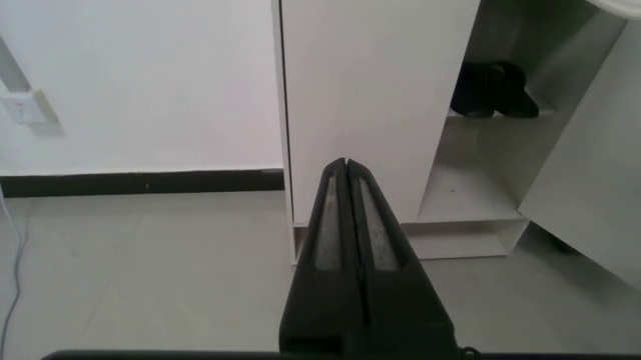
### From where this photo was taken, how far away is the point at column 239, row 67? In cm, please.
68.2 centimeters from the camera.

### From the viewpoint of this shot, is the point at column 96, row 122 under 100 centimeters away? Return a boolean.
true

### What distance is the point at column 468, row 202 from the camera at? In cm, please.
Depth: 69.2 centimeters.

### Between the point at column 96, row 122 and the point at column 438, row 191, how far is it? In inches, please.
Somewhere around 30.7 inches.

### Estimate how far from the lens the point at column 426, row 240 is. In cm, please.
74.2 centimeters from the camera.

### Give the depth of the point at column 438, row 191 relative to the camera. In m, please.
0.713 meters, roughly.

